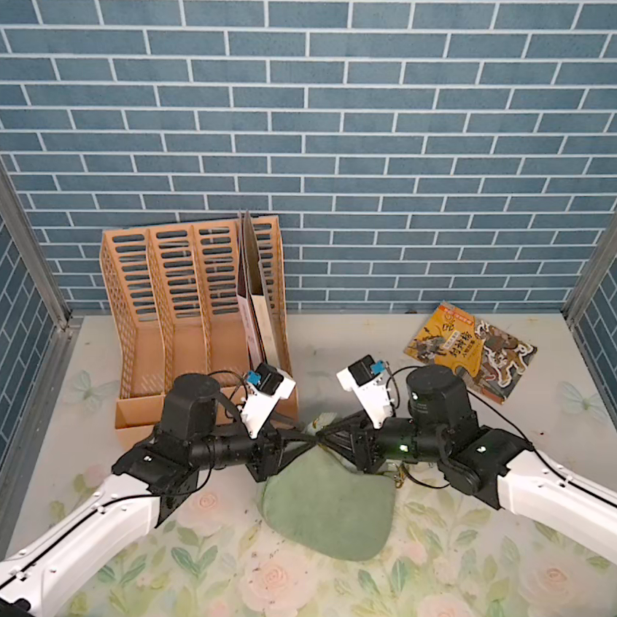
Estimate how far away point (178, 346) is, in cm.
117.0
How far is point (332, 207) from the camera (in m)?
1.051
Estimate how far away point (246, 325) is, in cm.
88.1
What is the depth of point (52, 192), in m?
1.028
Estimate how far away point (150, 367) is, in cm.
112.9
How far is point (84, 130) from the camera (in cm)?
93.0
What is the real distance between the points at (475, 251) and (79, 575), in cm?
96.5
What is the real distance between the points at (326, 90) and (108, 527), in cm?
73.8
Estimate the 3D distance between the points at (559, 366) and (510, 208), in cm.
36.2
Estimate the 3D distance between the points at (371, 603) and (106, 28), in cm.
97.2
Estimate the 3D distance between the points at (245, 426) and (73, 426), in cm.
50.7
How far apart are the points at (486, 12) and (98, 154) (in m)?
0.673
